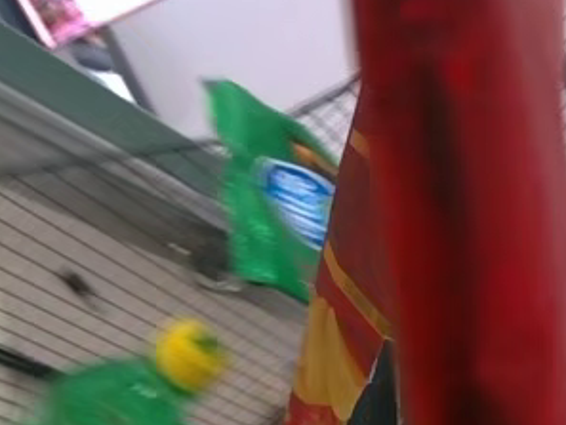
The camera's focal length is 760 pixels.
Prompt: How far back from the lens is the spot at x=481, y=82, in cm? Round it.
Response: Roughly 6 cm

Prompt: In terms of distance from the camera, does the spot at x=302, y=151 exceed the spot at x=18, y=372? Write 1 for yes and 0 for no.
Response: 0

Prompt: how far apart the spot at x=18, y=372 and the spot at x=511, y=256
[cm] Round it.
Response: Roughly 44 cm

